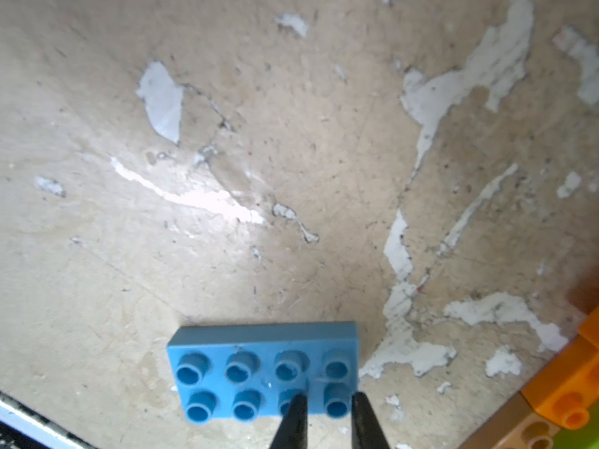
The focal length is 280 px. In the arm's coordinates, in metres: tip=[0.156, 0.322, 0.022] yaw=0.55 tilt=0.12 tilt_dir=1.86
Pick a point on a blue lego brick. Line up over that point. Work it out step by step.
Blue lego brick: at (243, 369)
Going straight down, the gripper lands at: (328, 405)
Gap right in the image: about -0.029 m
Gap up in the image: about 0.011 m
Image right, in the arm's axes = (cos(yaw), sin(yaw)) = (cos(0.55), sin(0.55)) = (0.853, 0.523)
Image up, in the arm's axes = (-sin(yaw), cos(yaw)) = (-0.523, 0.853)
Move = gap right * image right + gap up * image up = -0.029 * (0.853, 0.523) + 0.011 * (-0.523, 0.853) = (-0.030, -0.006) m
Goal = tip + move = (0.156, 0.322) + (-0.030, -0.006) = (0.126, 0.316) m
Length of the move = sqrt((-0.030)^2 + (-0.006)^2) = 0.031 m
Lined up before moving (within 0.02 m)? 0.031 >= 0.02, so no
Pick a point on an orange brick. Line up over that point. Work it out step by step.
Orange brick: at (582, 376)
Going straight down, the gripper lands at: (328, 405)
Gap right in the image: about 0.091 m
Gap up in the image: about 0.007 m
Image right, in the arm's axes = (cos(yaw), sin(yaw)) = (cos(0.55), sin(0.55)) = (0.853, 0.523)
Image up, in the arm's axes = (-sin(yaw), cos(yaw)) = (-0.523, 0.853)
Move = gap right * image right + gap up * image up = 0.091 * (0.853, 0.523) + 0.007 * (-0.523, 0.853) = (0.074, 0.054) m
Goal = tip + move = (0.156, 0.322) + (0.074, 0.054) = (0.230, 0.376) m
Length of the move = sqrt(0.074^2 + 0.054^2) = 0.092 m
Lined up before moving (within 0.02 m)? 0.092 >= 0.02, so no
